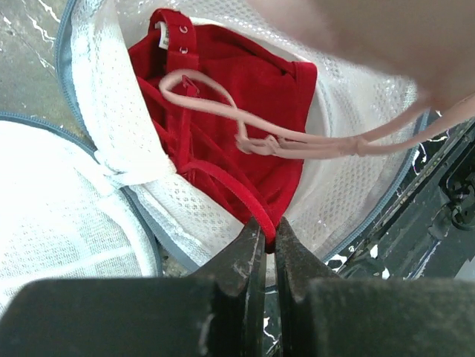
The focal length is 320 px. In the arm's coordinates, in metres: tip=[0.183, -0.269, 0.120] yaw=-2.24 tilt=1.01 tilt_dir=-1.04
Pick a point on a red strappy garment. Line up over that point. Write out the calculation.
Red strappy garment: pixel (200, 55)
Going straight down, the gripper lands at: (235, 216)
Offset right in the image ≈ -0.013 m
Offset up in the image ≈ 0.103 m
Image right, in the arm's axes = (cos(yaw), sin(yaw)) = (cos(-2.24), sin(-2.24)) = (-0.620, -0.784)
Image up, in the arm's axes = (-sin(yaw), cos(yaw)) = (0.784, -0.620)
Move = offset right × image right + offset up × image up = -0.013 × (-0.620, -0.784) + 0.103 × (0.784, -0.620) = (0.089, -0.054) m
Target = tip + move = (0.183, -0.269) + (0.089, -0.054) = (0.272, -0.323) m
Length of the move = √(0.089² + (-0.054)²) = 0.104 m
Lined up before the move (within 0.02 m)? 0.104 ≥ 0.02, so no
